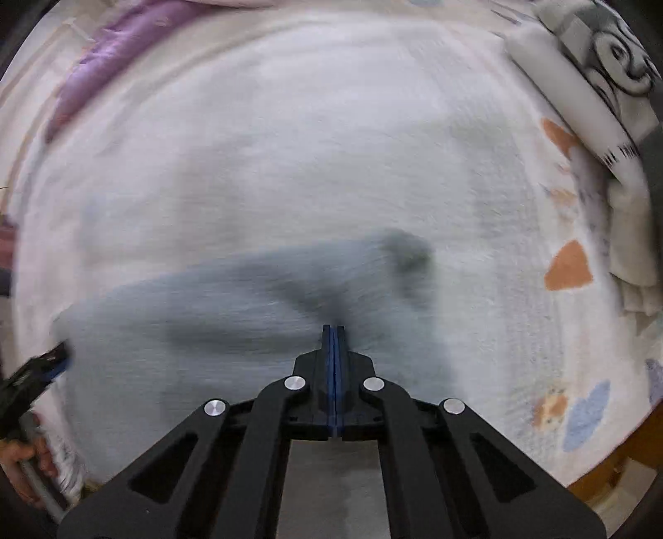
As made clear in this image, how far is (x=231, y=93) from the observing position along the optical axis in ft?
0.663

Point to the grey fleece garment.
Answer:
[199, 315]

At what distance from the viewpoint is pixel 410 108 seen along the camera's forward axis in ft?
0.567

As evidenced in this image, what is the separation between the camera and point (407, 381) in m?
0.144

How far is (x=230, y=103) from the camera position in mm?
199

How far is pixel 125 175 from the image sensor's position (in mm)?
210

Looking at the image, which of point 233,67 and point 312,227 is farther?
point 233,67

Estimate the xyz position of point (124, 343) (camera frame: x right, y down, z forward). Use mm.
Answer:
(-206, 71, 179)

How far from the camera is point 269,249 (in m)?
0.168

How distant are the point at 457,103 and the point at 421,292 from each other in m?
0.170

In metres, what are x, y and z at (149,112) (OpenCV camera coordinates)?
(-0.247, -0.210, 0.222)

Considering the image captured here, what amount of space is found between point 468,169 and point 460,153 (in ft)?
0.050

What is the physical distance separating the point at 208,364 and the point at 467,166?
0.242 meters

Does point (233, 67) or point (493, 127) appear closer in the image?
point (493, 127)

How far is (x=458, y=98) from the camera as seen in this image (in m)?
0.171

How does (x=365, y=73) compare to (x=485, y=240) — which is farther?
(x=365, y=73)

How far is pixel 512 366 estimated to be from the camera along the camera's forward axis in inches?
5.38

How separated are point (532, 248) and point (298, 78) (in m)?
0.252
